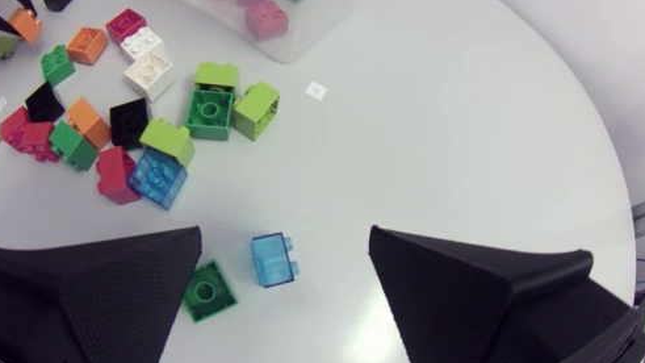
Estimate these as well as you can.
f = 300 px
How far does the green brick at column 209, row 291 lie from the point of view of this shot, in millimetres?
173
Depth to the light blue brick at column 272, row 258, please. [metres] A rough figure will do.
0.17
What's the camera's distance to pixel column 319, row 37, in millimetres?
267
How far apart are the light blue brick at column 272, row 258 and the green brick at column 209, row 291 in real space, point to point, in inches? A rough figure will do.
2
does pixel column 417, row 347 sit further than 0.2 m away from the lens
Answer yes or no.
no
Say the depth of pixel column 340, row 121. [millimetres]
249
